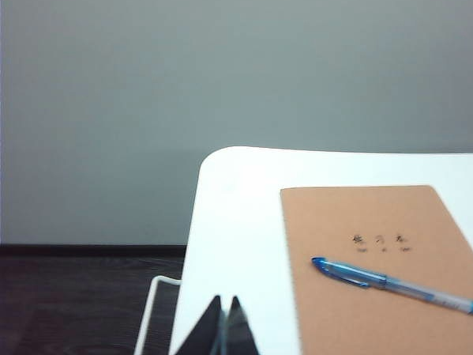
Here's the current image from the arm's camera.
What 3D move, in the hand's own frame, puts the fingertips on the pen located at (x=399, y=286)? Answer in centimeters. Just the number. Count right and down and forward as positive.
+13.0, +16.6, +16.2

